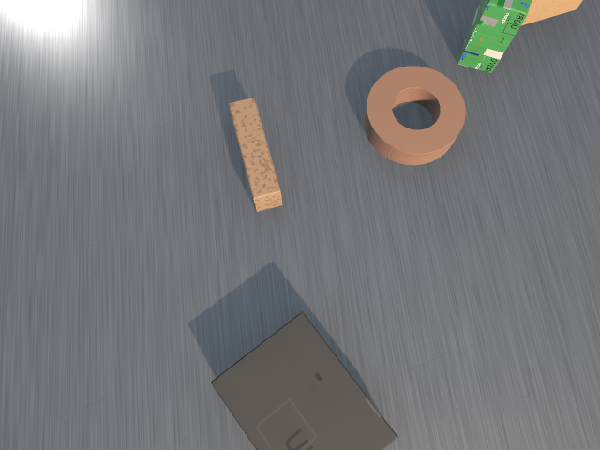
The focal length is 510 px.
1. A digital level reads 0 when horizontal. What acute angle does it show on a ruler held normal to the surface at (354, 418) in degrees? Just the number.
90
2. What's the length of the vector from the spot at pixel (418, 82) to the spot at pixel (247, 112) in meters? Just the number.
0.117
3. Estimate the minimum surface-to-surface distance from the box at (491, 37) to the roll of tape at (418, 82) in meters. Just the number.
0.027
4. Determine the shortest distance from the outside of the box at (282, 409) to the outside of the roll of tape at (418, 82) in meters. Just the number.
0.122
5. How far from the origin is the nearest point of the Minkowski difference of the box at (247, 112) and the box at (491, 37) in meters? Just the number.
0.150
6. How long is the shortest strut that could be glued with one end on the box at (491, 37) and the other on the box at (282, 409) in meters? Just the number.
0.213
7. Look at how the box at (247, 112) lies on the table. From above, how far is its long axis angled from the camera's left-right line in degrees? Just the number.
75
